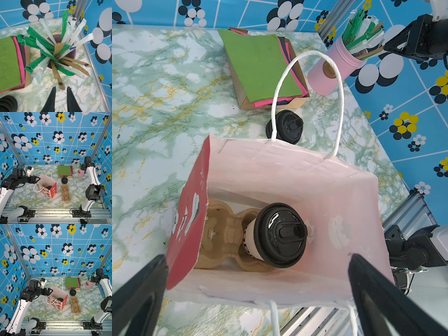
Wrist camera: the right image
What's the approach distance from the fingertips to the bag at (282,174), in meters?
0.160 m
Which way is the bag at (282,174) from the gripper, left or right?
right
